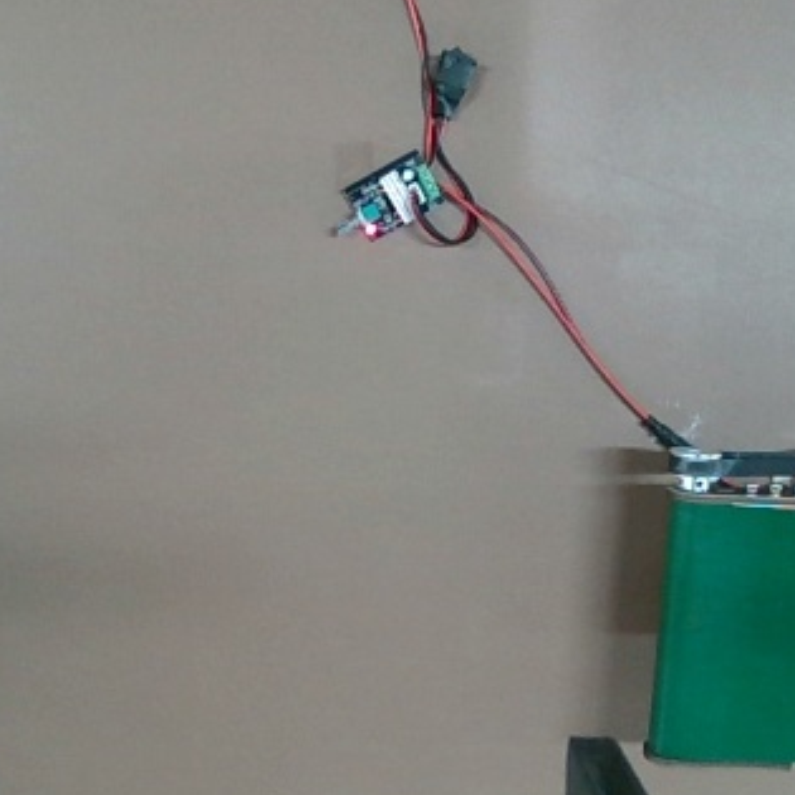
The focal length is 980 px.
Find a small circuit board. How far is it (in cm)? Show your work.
Position in the image: (384, 200)
Endpoints: (334, 230), (432, 174)
Apparent size = √((432 - 334)² + (230 - 174)²) = 113 px
Real size ≈ 6.6 cm
Distance = focal length × real size / apparent size = 980 × 6.6 / 113 = 57.2 cm
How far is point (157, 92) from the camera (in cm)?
56.7
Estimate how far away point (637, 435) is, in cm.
60.1
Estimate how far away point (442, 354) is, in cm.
59.1
